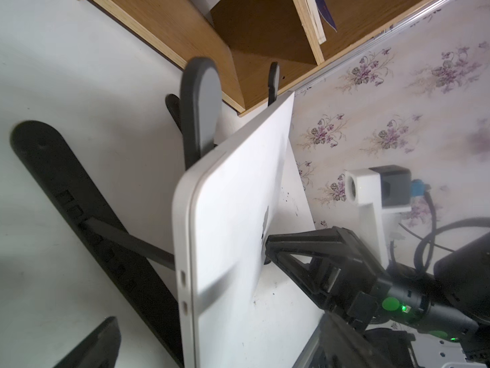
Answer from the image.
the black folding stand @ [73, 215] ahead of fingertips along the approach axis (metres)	0.07
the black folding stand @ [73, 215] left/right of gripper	left
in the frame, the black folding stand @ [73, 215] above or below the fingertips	above
